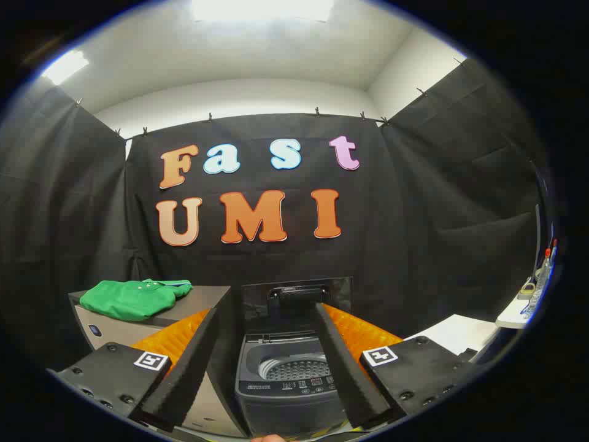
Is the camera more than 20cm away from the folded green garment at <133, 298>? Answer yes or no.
yes
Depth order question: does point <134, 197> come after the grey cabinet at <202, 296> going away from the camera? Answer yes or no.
yes
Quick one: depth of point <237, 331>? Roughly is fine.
61cm
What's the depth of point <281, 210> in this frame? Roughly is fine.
120cm
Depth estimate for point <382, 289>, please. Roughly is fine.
117cm
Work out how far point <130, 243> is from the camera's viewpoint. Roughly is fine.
100cm
